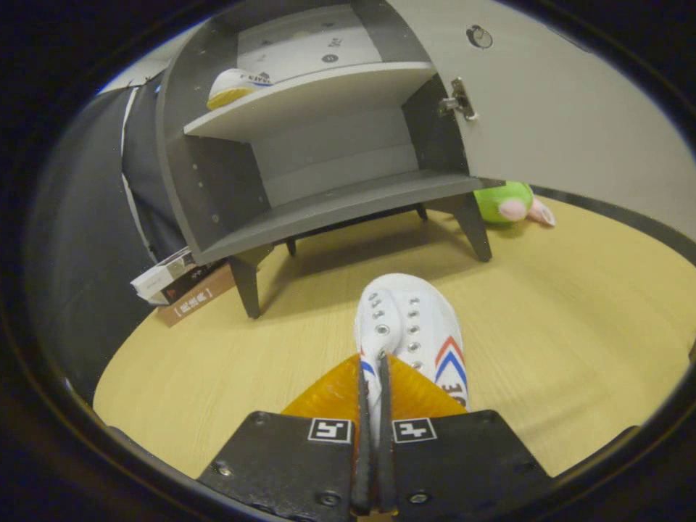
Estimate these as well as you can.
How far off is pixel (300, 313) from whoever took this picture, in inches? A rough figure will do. 12 inches.
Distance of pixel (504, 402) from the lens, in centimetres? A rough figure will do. 11 centimetres, roughly.
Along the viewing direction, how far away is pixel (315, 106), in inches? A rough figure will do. Around 13 inches.
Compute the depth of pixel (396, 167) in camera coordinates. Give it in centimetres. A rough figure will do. About 48 centimetres from the camera.
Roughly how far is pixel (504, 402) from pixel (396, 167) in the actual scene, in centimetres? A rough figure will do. It's about 51 centimetres.
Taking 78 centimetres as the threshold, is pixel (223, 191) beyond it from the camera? no
